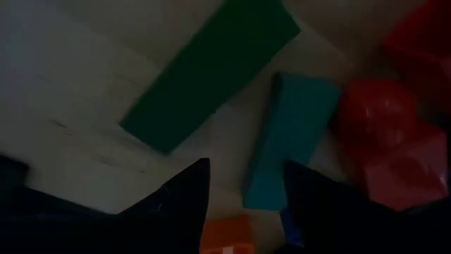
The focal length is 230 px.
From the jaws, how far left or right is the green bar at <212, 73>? 1.6 cm left
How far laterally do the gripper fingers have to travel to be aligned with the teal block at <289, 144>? 1.8 cm right
